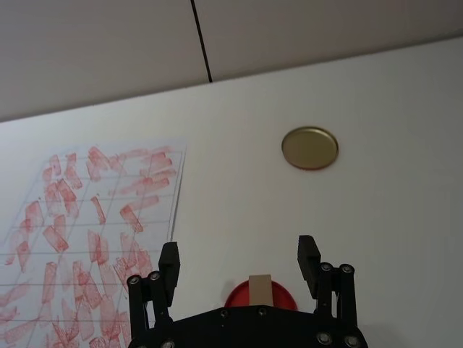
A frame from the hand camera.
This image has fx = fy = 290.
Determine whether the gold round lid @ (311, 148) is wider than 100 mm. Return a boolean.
False
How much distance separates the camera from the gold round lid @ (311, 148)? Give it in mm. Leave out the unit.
337
